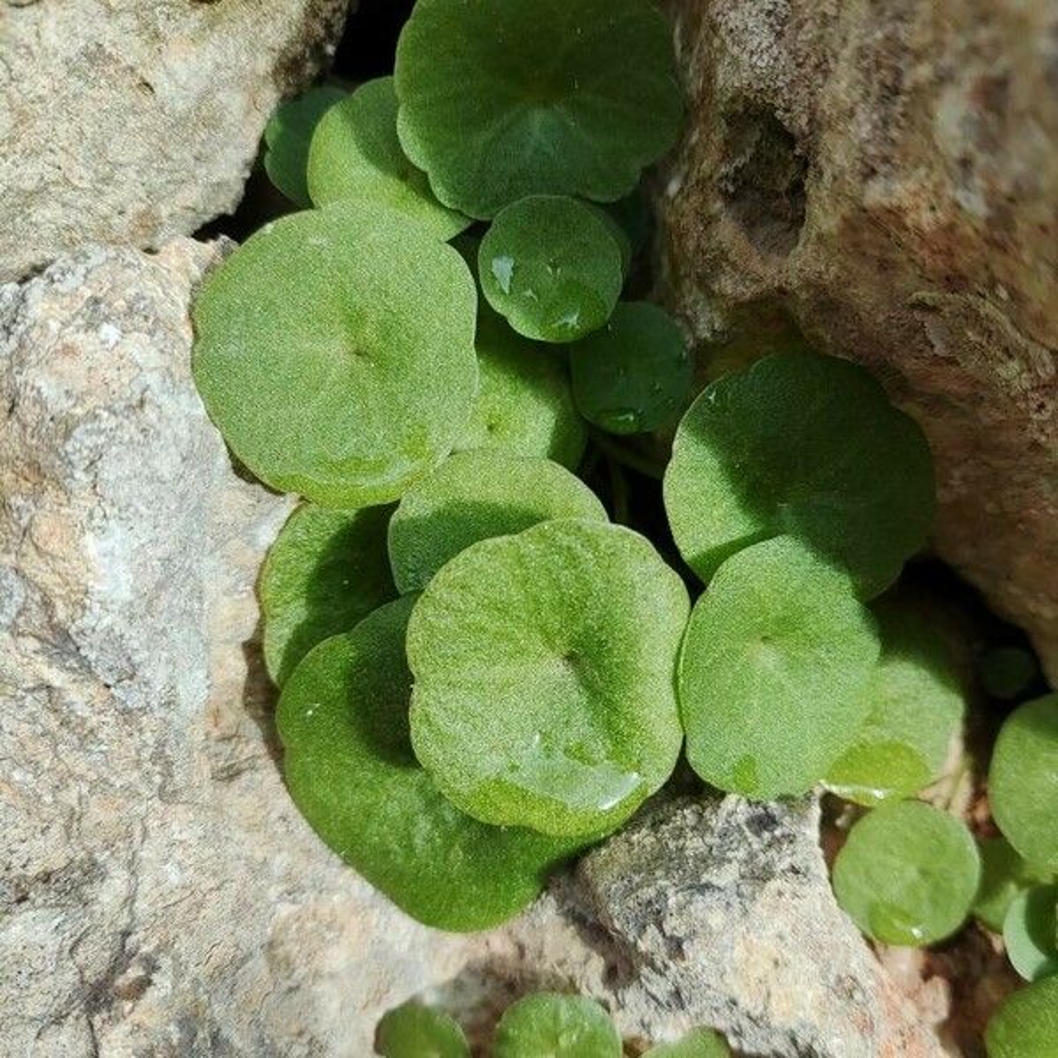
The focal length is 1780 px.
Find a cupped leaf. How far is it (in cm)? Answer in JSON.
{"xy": [394, 787], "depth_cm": 23.9}
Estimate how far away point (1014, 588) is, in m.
0.258
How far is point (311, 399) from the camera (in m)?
0.233
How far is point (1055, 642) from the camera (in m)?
0.261
